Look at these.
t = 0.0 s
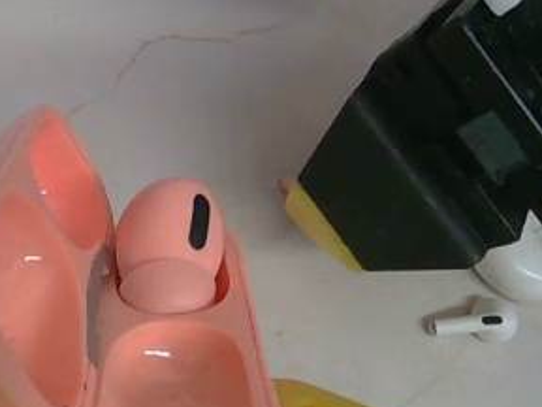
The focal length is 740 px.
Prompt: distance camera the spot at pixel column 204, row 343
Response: 85 millimetres

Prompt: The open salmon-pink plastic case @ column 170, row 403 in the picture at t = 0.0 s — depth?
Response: 78 millimetres

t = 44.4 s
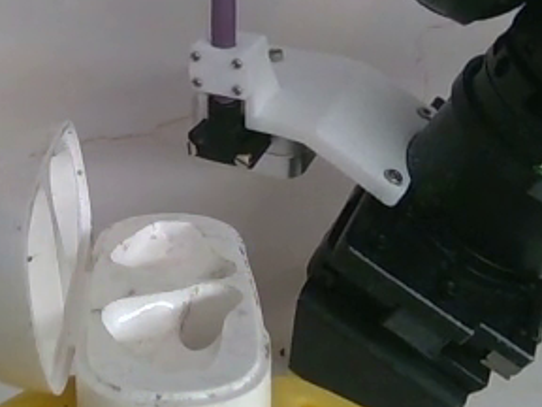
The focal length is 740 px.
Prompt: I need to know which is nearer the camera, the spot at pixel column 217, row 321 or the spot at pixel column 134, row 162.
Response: The spot at pixel column 217, row 321

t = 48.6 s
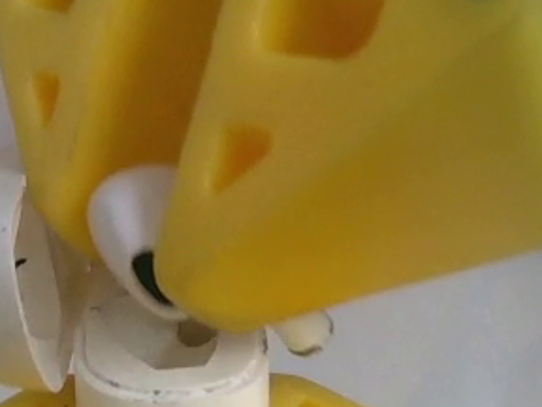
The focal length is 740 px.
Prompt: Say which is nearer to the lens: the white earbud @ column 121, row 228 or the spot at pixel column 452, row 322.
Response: The white earbud @ column 121, row 228

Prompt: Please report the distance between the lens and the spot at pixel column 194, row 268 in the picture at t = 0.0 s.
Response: 93 millimetres

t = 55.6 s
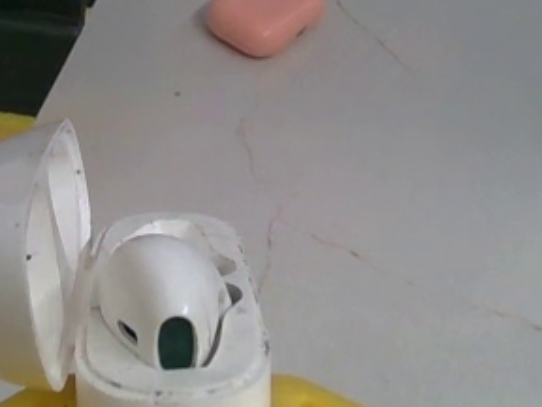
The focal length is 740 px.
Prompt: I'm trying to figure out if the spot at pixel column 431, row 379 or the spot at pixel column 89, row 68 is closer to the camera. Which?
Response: The spot at pixel column 431, row 379

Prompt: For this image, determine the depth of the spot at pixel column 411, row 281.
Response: 300 millimetres

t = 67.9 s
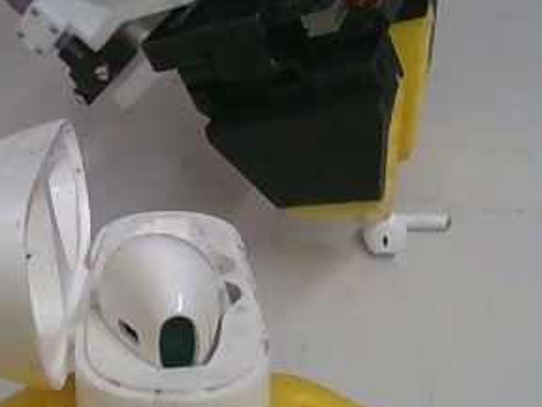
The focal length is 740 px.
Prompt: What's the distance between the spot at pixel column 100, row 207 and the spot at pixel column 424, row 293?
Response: 135 millimetres

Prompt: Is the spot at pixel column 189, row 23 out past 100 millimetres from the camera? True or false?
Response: True

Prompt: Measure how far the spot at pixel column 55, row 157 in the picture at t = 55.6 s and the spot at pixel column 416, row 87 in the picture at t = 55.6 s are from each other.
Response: 308 millimetres

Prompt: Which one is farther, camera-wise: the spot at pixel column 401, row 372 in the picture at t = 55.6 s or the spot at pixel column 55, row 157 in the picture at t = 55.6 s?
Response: The spot at pixel column 401, row 372 in the picture at t = 55.6 s

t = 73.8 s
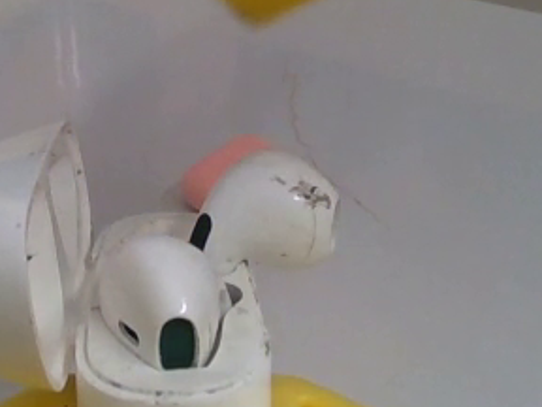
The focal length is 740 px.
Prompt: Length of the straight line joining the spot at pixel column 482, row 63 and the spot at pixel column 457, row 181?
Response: 152 millimetres

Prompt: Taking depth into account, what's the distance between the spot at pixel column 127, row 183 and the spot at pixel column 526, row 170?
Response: 223 millimetres

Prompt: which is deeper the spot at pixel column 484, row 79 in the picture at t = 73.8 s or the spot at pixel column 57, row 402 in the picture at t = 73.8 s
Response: The spot at pixel column 484, row 79 in the picture at t = 73.8 s

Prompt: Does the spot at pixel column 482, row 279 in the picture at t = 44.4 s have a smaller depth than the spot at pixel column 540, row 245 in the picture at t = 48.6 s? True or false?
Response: False

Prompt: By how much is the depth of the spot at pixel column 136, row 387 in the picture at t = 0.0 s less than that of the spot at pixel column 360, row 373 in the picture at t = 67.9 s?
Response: 177 millimetres

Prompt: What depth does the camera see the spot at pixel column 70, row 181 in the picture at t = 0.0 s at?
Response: 100 millimetres

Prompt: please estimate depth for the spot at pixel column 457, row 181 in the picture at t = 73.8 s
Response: 423 millimetres

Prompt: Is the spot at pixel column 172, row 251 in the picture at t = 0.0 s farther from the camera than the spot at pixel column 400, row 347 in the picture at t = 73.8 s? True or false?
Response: False

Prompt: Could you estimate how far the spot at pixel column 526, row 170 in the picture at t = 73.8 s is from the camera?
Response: 436 millimetres

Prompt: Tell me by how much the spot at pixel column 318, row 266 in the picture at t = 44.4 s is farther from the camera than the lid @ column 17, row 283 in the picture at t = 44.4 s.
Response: 170 millimetres

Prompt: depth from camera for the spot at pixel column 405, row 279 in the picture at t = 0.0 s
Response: 285 millimetres

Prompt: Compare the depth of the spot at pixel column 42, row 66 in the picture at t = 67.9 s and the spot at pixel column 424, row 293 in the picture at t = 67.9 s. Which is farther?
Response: The spot at pixel column 42, row 66 in the picture at t = 67.9 s

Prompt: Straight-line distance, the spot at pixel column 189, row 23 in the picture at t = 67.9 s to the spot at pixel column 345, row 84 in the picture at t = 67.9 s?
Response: 48 millimetres

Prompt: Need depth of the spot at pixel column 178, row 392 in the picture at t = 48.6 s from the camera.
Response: 68 millimetres

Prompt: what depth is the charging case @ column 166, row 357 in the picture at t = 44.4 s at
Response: 74 millimetres

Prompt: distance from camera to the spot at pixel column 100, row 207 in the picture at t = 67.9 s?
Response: 311 millimetres

